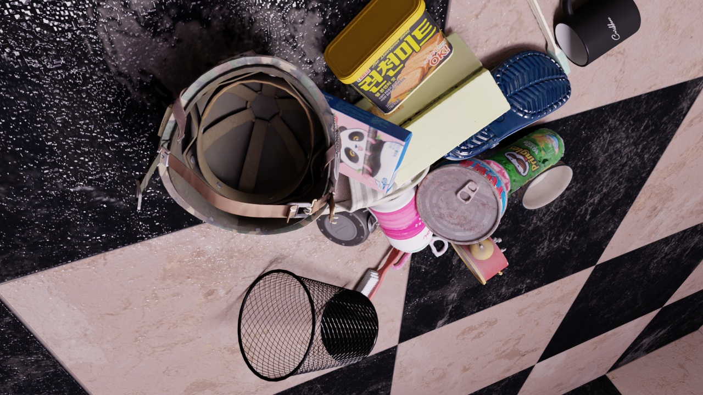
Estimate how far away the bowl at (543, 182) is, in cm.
98.7
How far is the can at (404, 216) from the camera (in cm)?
85.6
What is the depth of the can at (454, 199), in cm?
76.9
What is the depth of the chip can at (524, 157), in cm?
84.6
